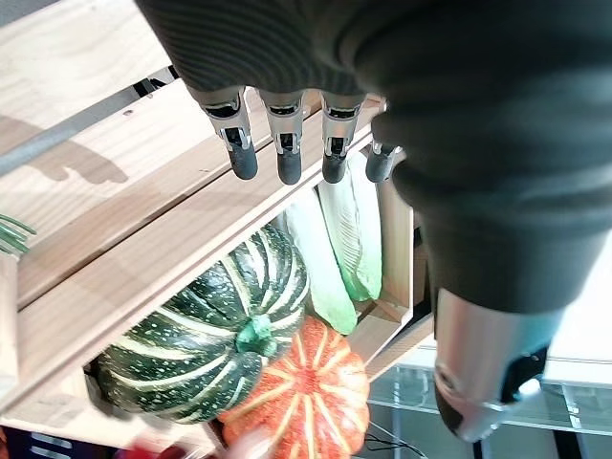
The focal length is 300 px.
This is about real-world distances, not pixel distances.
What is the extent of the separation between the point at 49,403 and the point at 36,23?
8.81 inches

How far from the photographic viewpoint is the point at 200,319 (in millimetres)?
222

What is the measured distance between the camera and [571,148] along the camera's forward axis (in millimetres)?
38

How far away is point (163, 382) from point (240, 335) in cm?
6.4

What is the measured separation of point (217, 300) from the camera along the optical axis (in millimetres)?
225

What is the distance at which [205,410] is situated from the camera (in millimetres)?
257

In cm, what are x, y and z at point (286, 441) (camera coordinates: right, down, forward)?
(-2.9, 22.0, 33.9)

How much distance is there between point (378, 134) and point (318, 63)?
0.081 ft

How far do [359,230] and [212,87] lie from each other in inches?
10.65

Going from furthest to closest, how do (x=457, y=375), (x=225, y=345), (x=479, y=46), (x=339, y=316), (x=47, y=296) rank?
(x=339, y=316) > (x=225, y=345) > (x=47, y=296) > (x=457, y=375) > (x=479, y=46)

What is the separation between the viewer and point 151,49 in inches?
8.61

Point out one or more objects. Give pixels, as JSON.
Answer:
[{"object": "green striped squash", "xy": [211, 335]}]

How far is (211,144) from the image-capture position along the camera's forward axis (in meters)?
0.25

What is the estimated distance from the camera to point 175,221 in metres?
0.20

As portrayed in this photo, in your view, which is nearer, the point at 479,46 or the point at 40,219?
the point at 479,46

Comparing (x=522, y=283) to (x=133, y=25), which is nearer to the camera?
(x=522, y=283)

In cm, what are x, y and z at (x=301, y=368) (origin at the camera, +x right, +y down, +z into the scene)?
(-1.3, 15.6, 38.1)

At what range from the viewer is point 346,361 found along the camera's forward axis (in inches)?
16.29
